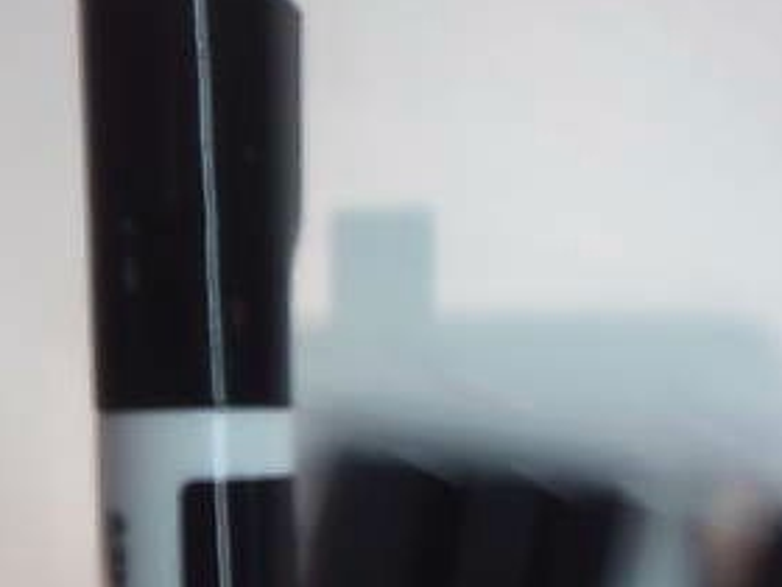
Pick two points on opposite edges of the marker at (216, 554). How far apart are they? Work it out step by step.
Actual size ~ 1.3 cm
Opposite edges: (103, 555), (290, 554)
Size in pixels = sqrt((290 - 103)**2 + (555 - 554)**2) = 187 px
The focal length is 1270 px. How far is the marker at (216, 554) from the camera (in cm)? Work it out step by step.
Depth = focal length * actual size / size in pixels = 1270 * 1.3 / 187 = 8.8 cm
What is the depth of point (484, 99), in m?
0.204
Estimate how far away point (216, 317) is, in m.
0.088
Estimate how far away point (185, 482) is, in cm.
8.6
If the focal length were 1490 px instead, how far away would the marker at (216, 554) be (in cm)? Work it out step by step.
Depth = focal length * actual size / size in pixels = 1490 * 1.3 / 187 = 10.4 cm
